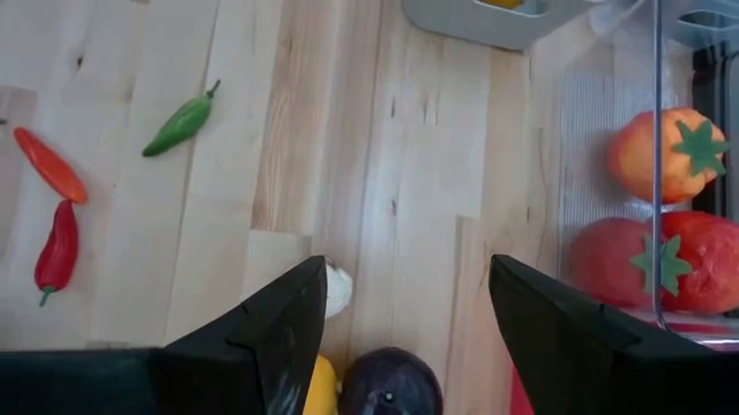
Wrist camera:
Scanning the image from right to left, would you reach the yellow fruit at pixel (321, 391) before or after the gripper? After
On which side of the yellow fruit at pixel (321, 391), right or left as the camera sees it, should a brace go so it doesn't tip when the gripper pulls it sideways? Right
